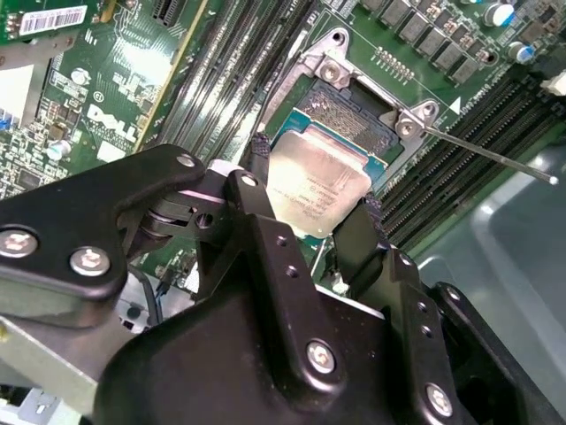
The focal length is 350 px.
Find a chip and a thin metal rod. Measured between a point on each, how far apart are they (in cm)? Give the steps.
Chip: at (309, 194), depth ~ 14.6 cm
Thin metal rod: at (495, 158), depth ~ 12.7 cm
Difference in the image plane ~ 6.8 cm
Depth difference = 14.6 - 12.7 = 1.9 cm
Total distance = sqrt(difference in the image plane**2 + depth difference**2) = sqrt(6.8**2 + 1.9**2) = 7.1 cm
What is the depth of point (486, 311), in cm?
16.4
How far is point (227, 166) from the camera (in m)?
0.122
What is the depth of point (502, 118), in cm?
16.7
